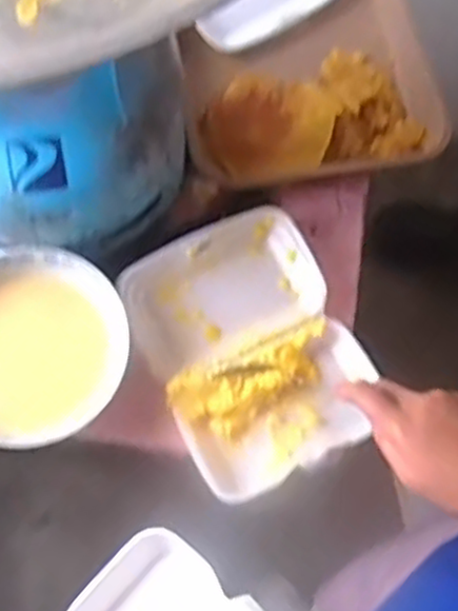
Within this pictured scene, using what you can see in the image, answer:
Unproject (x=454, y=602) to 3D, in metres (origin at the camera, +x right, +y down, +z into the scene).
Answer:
(0.162, 0.214, 0.564)

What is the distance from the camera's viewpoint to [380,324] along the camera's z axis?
1600mm

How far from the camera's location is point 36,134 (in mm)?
599

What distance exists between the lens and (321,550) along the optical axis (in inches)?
50.59

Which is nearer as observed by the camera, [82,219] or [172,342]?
[82,219]

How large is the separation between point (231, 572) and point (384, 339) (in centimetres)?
58.0

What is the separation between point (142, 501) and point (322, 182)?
0.76 metres

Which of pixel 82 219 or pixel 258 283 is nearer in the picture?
pixel 82 219

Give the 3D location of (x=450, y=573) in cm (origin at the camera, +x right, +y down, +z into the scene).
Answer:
(18.1, 21.9, 64.0)

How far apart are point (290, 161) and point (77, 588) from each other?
0.88 metres

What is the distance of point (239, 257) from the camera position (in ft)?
2.39

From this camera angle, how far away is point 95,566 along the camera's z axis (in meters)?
1.31

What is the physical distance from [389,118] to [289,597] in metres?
0.85

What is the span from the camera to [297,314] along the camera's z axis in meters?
0.73

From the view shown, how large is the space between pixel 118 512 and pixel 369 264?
2.228 feet

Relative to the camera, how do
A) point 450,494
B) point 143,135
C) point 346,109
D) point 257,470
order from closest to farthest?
point 450,494, point 143,135, point 257,470, point 346,109

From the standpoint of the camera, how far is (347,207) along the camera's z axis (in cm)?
77.3

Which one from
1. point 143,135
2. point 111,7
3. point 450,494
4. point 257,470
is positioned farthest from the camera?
point 257,470

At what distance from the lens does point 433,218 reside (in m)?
1.48

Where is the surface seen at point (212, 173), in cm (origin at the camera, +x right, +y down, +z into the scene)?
(-1.6, -12.8, 74.3)

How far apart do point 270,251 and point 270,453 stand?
189 mm

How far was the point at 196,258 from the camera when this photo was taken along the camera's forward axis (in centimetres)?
71.5

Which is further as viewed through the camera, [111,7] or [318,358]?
[318,358]
